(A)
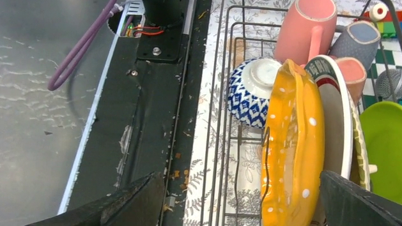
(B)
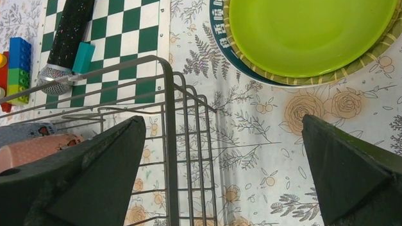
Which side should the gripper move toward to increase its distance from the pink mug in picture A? left
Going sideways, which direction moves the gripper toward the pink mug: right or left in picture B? left
